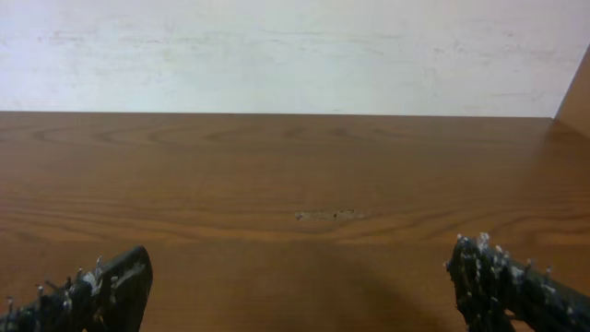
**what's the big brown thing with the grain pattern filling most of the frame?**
It's a wood-grain surface, like a tabletop.

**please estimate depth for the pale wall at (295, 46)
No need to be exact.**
0.55 meters

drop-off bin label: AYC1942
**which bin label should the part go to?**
It should go to the bin labelled AYC1942.

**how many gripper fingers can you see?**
Two gripper fingers are visible.

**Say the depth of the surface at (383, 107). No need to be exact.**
0.61 meters

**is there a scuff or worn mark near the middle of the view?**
yes, there's a small one

